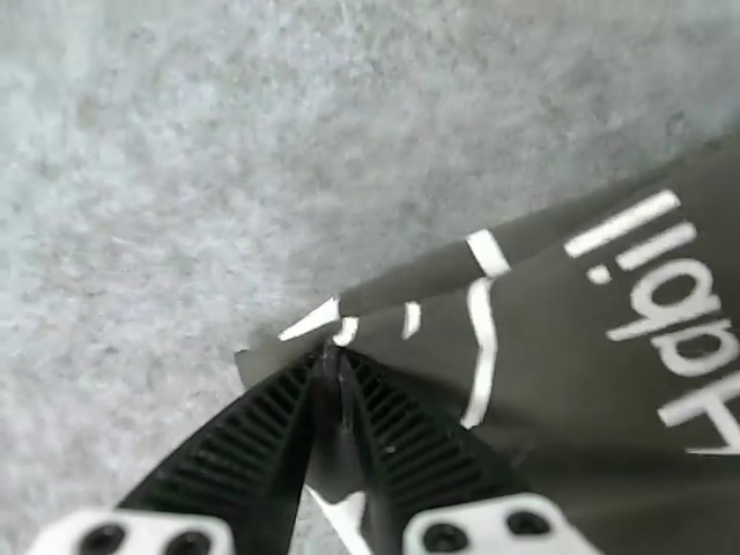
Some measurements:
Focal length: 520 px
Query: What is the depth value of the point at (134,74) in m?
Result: 0.113
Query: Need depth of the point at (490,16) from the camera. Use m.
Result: 0.108
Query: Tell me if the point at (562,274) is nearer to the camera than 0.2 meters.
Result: Yes
